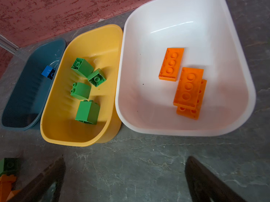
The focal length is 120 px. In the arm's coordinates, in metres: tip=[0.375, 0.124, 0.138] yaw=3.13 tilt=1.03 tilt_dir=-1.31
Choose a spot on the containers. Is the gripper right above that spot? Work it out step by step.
Containers: at (81, 143)
Where the gripper would land: (155, 165)
Error right in the picture ≈ -0.094 m
Error up in the picture ≈ 0.028 m
Picture right, in the arm's axes = (cos(yaw), sin(yaw)) = (cos(3.13), sin(3.13)) = (-1.000, 0.012)
Picture up, in the arm's axes = (-sin(yaw), cos(yaw)) = (-0.012, -1.000)
Move = error right * picture right + error up * picture up = -0.094 * (-1.000, 0.012) + 0.028 * (-0.012, -1.000) = (0.094, -0.029) m
Goal = tip + move = (0.375, 0.124) + (0.094, -0.029) = (0.469, 0.095) m
Length of the move = sqrt(0.094^2 + (-0.029)^2) = 0.098 m
Lined up (within 0.02 m)? 0.098 >= 0.02, so no
